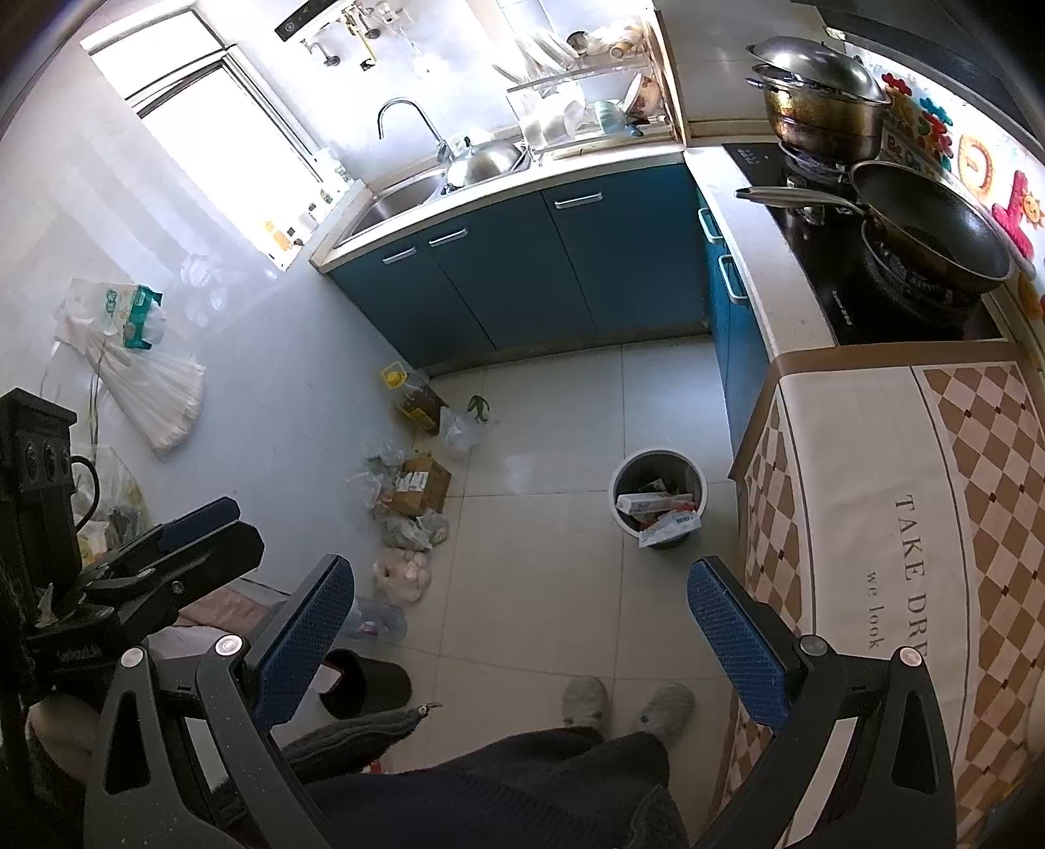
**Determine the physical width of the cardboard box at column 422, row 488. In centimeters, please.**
Around 18.2 centimeters, I'd say.

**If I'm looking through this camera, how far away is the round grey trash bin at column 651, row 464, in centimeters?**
I'd estimate 102.0 centimeters.

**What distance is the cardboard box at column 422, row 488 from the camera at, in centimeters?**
The cardboard box at column 422, row 488 sits about 136.2 centimeters away.

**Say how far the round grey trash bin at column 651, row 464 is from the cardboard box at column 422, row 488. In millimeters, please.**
I'd say 765 millimeters.

